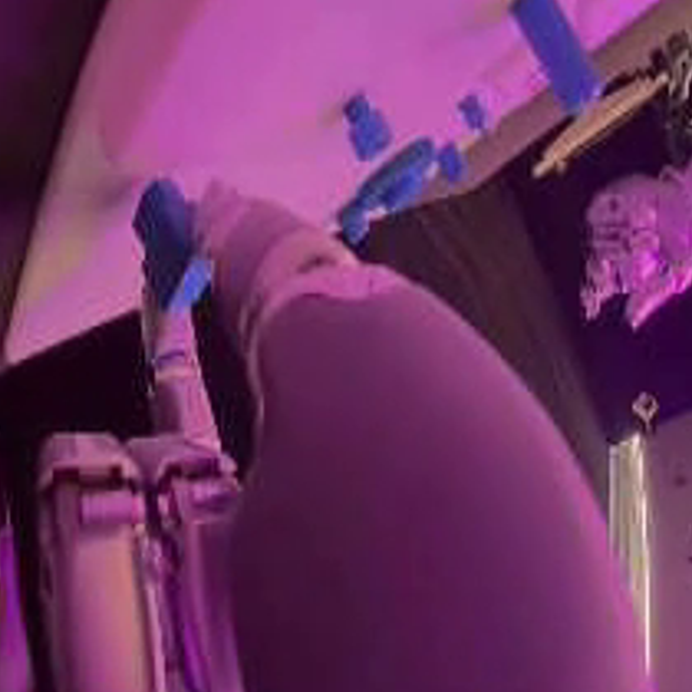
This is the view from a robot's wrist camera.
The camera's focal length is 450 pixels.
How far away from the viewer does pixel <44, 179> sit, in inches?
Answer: 3.8 in
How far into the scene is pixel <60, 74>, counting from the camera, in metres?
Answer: 0.075 m
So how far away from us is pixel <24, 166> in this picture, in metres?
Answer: 0.087 m
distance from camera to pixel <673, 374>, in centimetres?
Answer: 254.1 cm
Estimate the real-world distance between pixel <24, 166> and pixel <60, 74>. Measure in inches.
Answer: 1.0 in
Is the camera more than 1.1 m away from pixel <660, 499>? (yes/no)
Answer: yes
